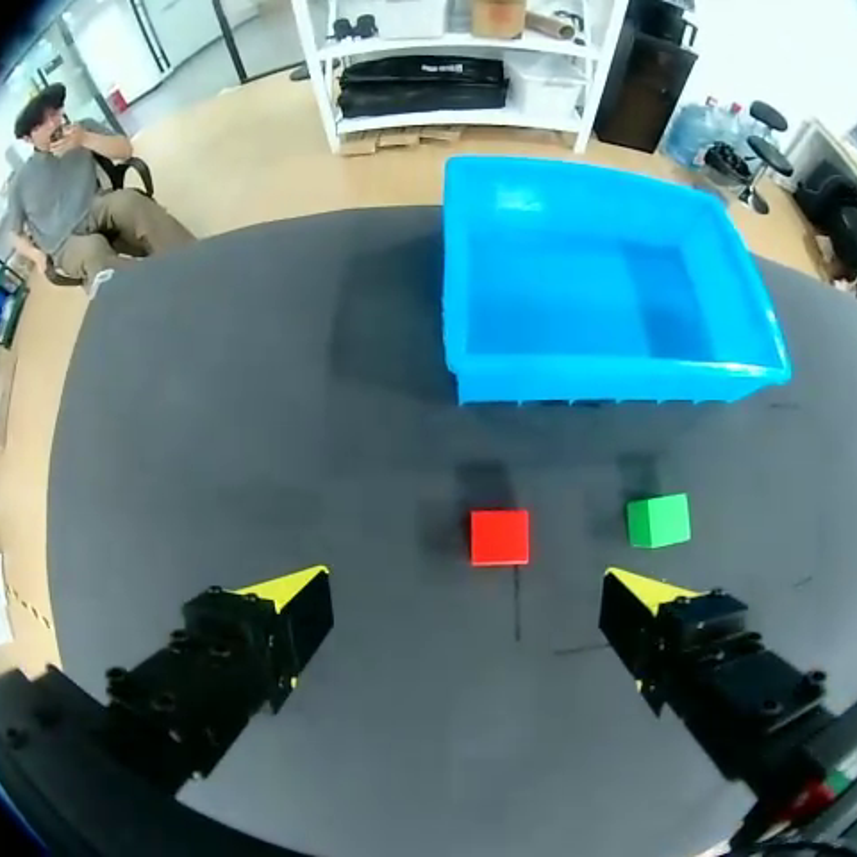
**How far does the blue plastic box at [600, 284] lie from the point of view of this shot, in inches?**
10.2in

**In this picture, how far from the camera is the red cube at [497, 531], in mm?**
194mm

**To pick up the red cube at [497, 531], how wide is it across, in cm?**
3.0cm

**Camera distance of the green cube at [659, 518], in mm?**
196mm

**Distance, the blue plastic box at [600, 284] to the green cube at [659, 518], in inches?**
7.0in

